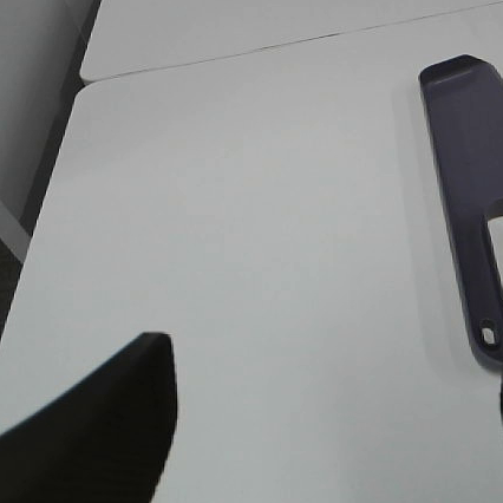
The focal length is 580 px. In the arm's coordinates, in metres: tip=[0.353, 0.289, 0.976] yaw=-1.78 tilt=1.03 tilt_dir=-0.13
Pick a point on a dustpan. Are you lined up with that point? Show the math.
Dustpan: at (498, 171)
Where the gripper would land, going straight down: below the image
Gap right in the image: about 0.112 m
Gap up in the image: about 0.285 m
Image right, in the arm's axes = (cos(yaw), sin(yaw)) = (cos(-1.78), sin(-1.78)) = (-0.208, -0.978)
Image up, in the arm's axes = (-sin(yaw), cos(yaw)) = (0.978, -0.208)
Move = gap right * image right + gap up * image up = 0.112 * (-0.208, -0.978) + 0.285 * (0.978, -0.208) = (0.255, -0.169) m
New position = tip + move = (0.353, 0.289) + (0.255, -0.169) = (0.608, 0.120) m
Distance to move = sqrt(0.255^2 + (-0.169)^2) = 0.306 m
Lined up (within 0.02 m)? 0.306 >= 0.02, so no
